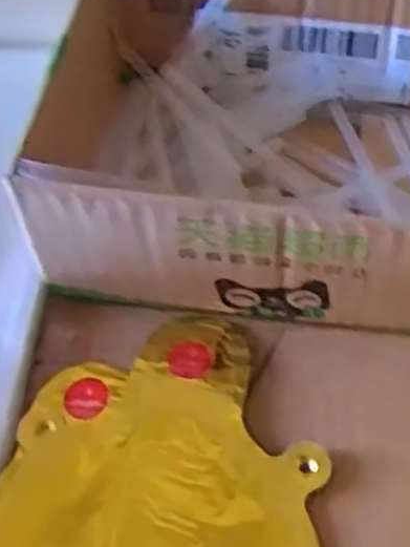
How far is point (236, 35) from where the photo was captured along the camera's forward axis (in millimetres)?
338

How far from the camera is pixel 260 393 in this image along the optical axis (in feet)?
0.967

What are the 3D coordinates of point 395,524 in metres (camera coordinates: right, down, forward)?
(0.064, 0.082, 0.272)

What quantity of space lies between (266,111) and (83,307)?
11.1 cm

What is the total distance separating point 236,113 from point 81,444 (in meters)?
0.146

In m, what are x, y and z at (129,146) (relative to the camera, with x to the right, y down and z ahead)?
(-0.031, -0.053, 0.332)

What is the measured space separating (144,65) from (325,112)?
0.274 feet

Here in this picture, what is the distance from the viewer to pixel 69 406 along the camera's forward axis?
11.70 inches

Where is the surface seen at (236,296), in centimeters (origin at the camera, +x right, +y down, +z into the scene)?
(1.2, 0.8, 29.9)

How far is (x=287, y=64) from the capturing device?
345 millimetres

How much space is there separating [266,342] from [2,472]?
10.0 cm

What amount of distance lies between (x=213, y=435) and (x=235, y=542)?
3.4 cm

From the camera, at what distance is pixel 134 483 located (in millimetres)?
279

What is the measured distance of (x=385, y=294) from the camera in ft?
0.904

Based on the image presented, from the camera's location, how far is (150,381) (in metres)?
0.295

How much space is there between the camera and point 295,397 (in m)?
0.295

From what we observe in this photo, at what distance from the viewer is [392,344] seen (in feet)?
1.009

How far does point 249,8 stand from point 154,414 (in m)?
0.170
